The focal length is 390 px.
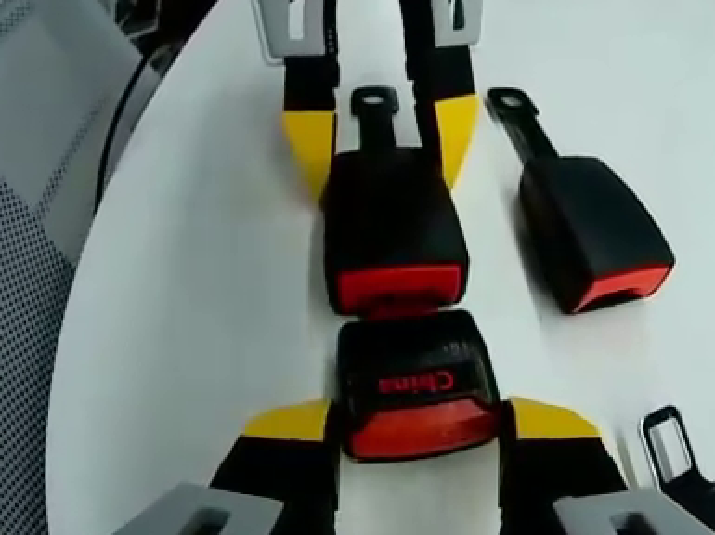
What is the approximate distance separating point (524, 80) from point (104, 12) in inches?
13.11

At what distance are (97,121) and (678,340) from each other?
0.381 m

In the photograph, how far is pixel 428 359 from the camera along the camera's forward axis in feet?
0.385

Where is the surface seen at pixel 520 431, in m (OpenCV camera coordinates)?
(0.039, 0.042, 0.086)

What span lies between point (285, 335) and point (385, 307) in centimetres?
4.3

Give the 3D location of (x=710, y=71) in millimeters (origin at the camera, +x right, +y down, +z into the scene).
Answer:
(408, -215, 276)

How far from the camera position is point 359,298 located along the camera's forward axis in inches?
5.65

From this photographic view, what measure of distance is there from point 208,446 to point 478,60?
30.0 cm

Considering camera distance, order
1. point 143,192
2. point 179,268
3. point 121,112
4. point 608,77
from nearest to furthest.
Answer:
point 179,268 → point 143,192 → point 121,112 → point 608,77

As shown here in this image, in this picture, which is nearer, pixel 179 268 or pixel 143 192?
pixel 179 268

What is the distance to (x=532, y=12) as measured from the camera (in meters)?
0.322

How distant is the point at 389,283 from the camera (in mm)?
138

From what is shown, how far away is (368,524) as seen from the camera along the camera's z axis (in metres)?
0.117

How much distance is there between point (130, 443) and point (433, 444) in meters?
0.120

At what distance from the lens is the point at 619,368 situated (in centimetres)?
13.6

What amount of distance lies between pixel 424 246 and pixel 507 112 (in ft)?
0.431

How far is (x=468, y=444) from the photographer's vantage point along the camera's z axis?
11.0 cm

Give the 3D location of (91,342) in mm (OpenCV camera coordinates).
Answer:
(-128, 40, 156)

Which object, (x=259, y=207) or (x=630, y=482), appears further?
(x=259, y=207)

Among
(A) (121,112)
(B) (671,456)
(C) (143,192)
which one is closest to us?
(B) (671,456)

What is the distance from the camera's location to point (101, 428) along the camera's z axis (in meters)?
0.135

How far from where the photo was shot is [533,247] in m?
0.170

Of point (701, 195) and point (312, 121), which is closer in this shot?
point (312, 121)
